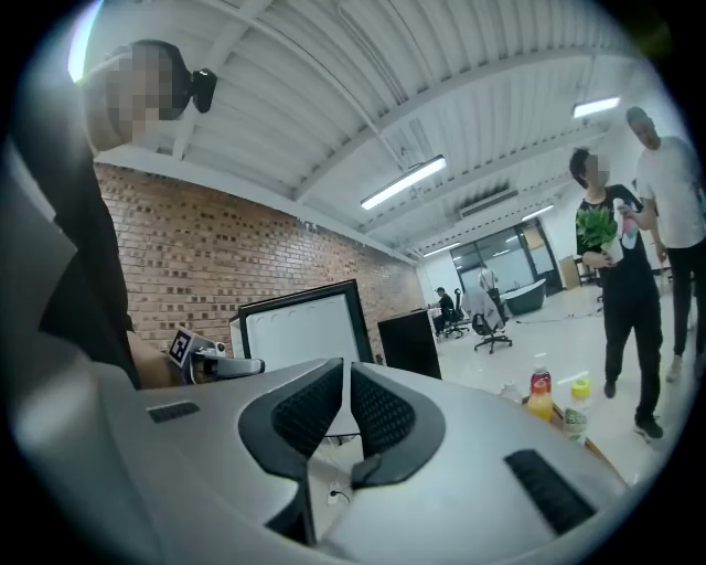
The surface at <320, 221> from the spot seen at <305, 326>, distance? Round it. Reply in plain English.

Taking depth into account, the surface at <320, 221> and the spot seen at <305, 326> are 7 feet apart.

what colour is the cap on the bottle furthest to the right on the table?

yellow

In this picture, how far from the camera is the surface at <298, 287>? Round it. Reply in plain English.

From the lens, the surface at <298, 287> is about 6 feet away.

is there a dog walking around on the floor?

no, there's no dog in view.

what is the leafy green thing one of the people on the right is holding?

it's a potted plant.

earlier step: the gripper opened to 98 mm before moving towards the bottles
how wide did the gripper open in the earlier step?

98 mm

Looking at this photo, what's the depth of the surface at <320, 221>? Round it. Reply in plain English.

The surface at <320, 221> is at a depth of 8 feet.

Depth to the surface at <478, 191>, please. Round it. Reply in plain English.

Seen from the camera, the surface at <478, 191> lies at a depth of 9 feet.

